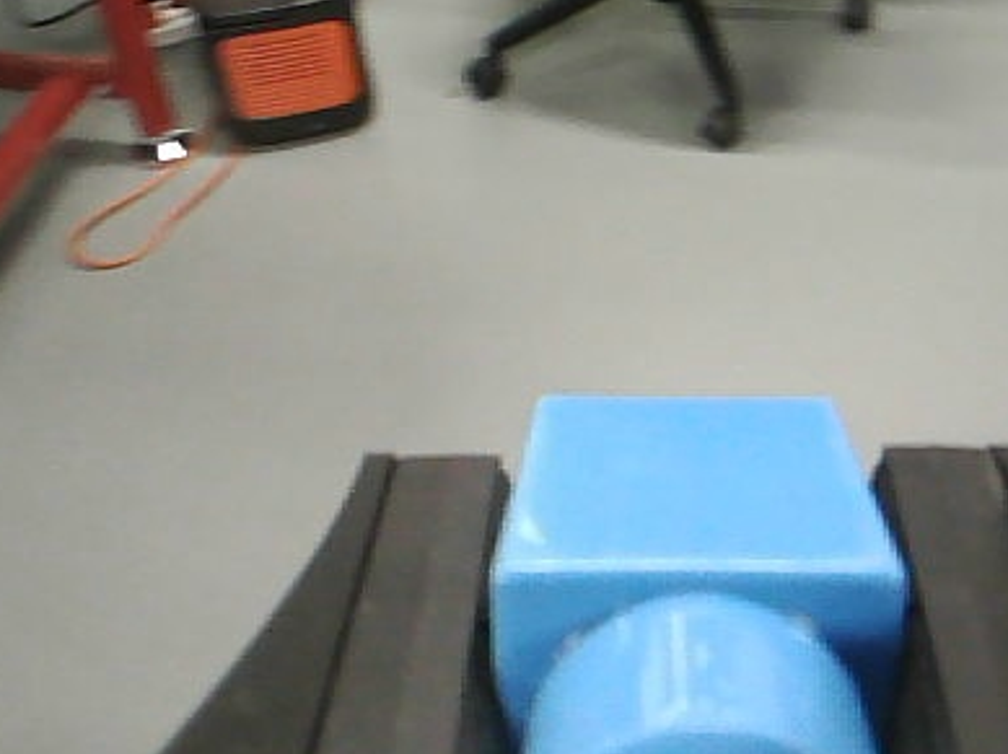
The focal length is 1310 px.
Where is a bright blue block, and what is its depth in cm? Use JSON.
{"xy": [649, 498], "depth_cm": 10.0}
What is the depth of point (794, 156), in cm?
187.6
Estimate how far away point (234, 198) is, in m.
1.78
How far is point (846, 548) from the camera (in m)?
0.10
